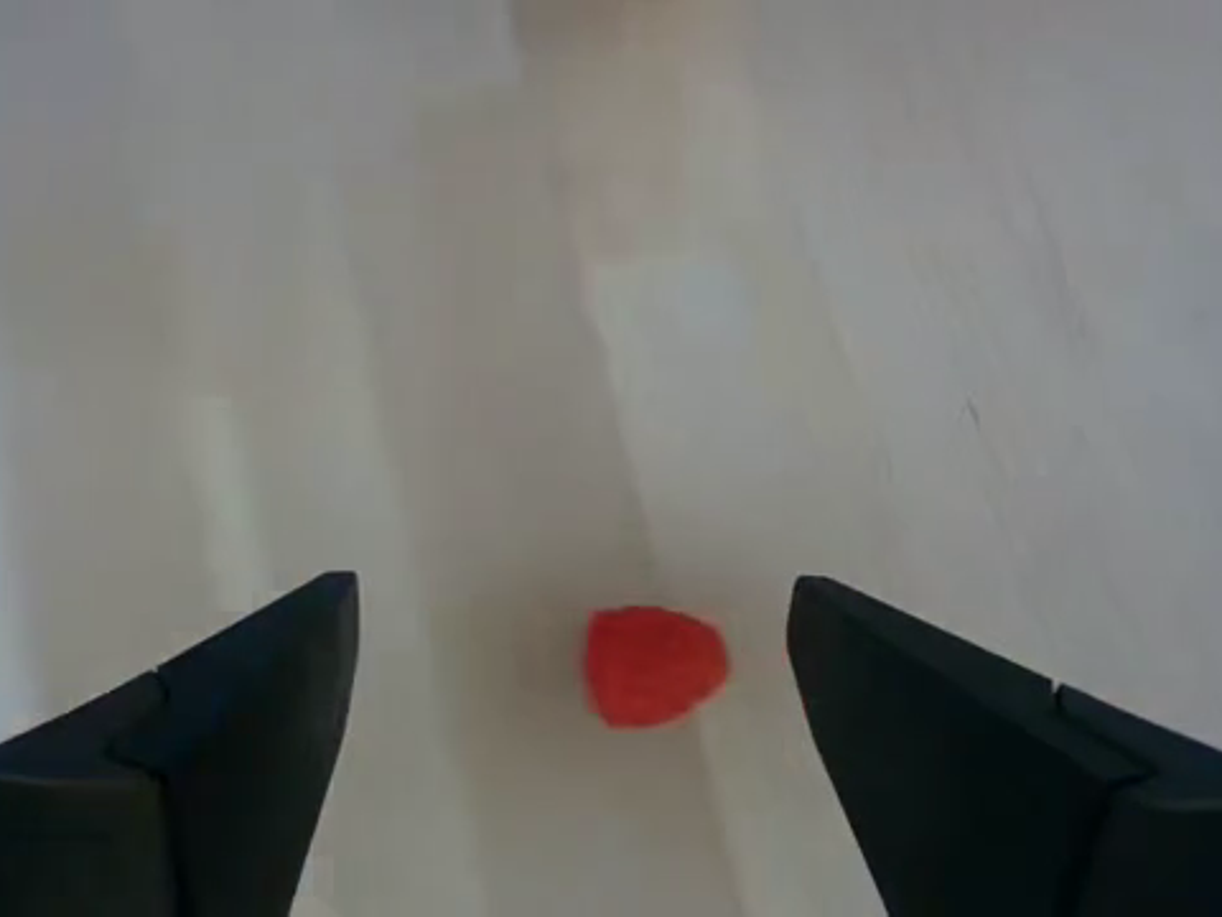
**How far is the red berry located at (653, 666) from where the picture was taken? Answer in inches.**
Roughly 6.0 inches.

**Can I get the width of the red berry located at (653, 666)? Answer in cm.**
Roughly 2.8 centimetres.

